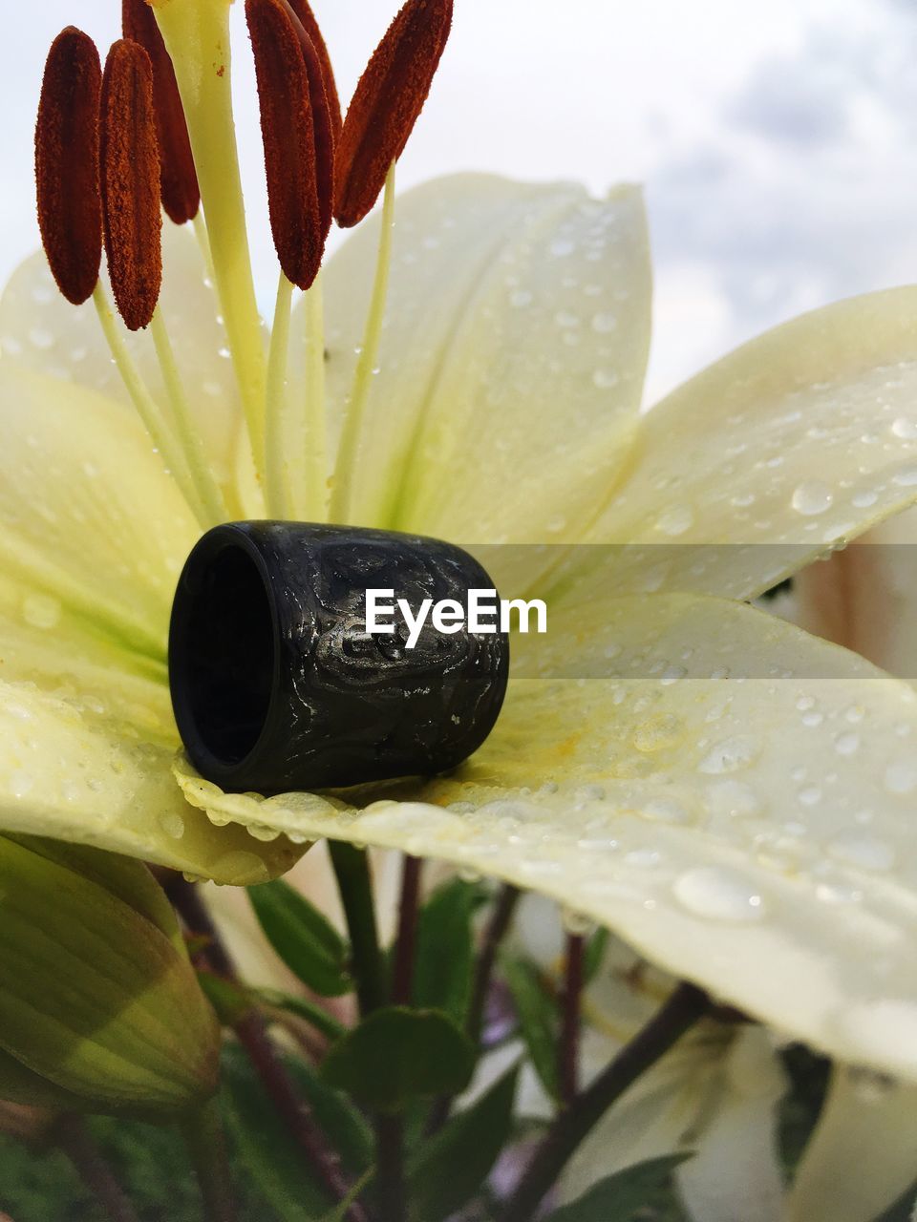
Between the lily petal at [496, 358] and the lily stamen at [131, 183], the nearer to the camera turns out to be the lily stamen.
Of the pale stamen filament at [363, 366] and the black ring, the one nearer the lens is the black ring.
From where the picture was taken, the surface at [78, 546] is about 6.0 inches away.
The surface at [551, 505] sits 6.1 inches from the camera.
